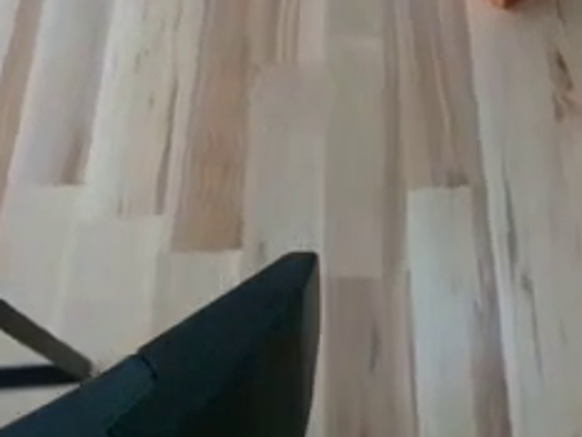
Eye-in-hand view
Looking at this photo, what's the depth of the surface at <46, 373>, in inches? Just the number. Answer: 17.0
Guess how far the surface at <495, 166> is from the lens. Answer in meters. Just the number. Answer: 0.441
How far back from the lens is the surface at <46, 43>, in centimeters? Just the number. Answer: 52.2
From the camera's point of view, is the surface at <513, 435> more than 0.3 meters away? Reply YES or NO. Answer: YES
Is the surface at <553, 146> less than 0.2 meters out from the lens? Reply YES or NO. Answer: NO
